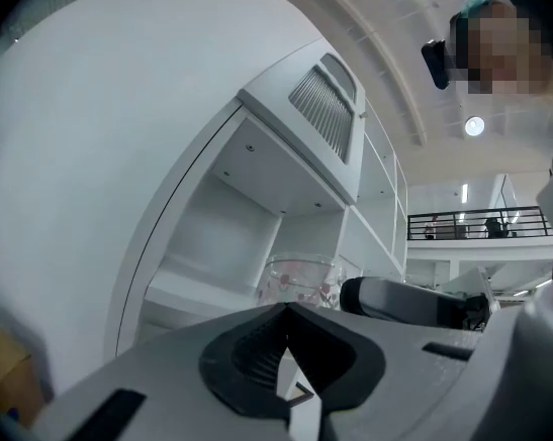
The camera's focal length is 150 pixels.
Input: Can you tell how far the spot at (389,145) is from the camera? A rough figure will do. Write numbers in words.
Output: seven hundred seven millimetres
Input: Can you tell how far the spot at (306,314) is from the camera? A rough figure will do. Write numbers in words.
Output: eighty-two millimetres
Input: Can you tell how far the spot at (350,295) is from the camera? A rough figure will do. Write numbers in words.
Output: eighty-four millimetres
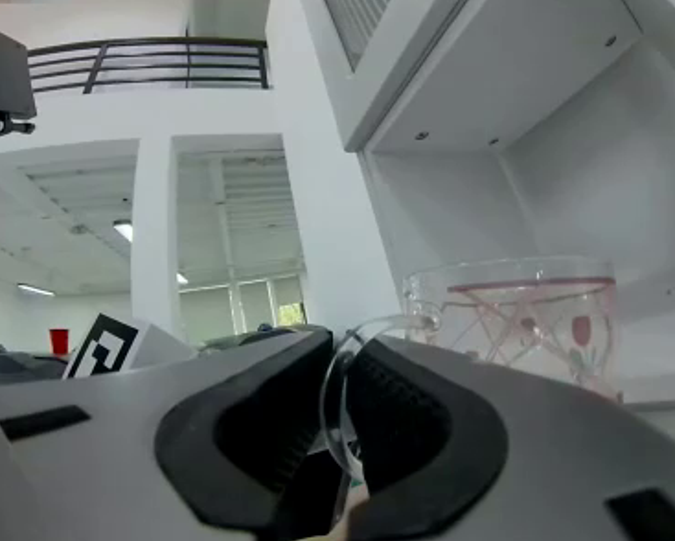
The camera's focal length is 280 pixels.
Input: Can you tell how far the spot at (499,45) is from the camera? A rough figure will do. Write numbers in words.
Output: one hundred forty-nine millimetres
Input: Can you tell how far the spot at (146,30) is from the camera? A rough figure will do. Write numbers in words.
Output: one thousand seven hundred seventy-three millimetres
Input: Can you tell how far the spot at (416,365) is from the camera? A rough figure will do. Write numbers in words.
Output: eighty-seven millimetres
